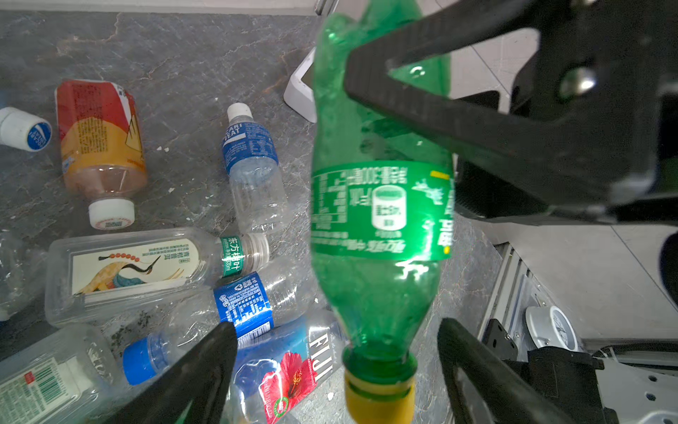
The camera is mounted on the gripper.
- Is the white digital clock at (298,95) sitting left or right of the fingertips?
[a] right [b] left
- [b]
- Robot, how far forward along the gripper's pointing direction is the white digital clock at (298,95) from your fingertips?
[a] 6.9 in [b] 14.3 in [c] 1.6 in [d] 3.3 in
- [b]
